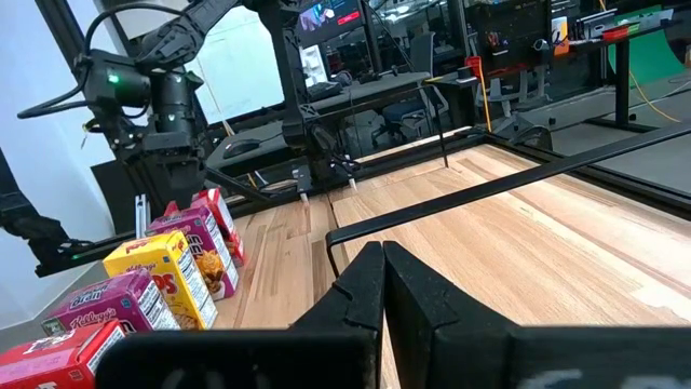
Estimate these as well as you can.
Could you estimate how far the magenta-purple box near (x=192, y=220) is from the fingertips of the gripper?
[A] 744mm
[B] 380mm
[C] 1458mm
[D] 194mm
[B]
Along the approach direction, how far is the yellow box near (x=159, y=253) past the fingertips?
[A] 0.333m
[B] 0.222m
[B]
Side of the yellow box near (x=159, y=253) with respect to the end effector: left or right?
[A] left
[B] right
[A]
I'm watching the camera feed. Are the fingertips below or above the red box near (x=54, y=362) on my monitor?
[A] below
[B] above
[B]
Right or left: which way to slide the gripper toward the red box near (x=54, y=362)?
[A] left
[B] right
[A]
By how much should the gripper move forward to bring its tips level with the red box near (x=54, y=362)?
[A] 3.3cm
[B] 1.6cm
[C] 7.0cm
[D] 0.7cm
[C]
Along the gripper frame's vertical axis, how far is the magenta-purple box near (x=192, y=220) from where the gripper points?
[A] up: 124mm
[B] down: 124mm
[B]
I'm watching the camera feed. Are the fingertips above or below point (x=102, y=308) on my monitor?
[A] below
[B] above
[B]
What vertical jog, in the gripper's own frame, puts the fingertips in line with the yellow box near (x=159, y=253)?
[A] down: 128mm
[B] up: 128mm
[A]
